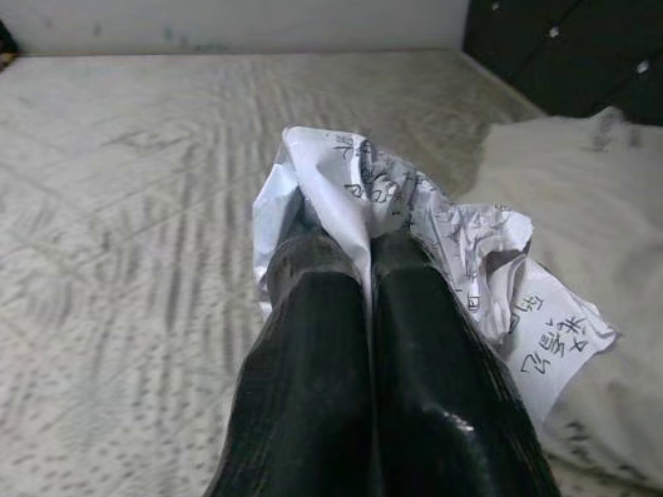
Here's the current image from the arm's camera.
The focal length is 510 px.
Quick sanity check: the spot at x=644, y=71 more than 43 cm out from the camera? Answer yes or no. yes
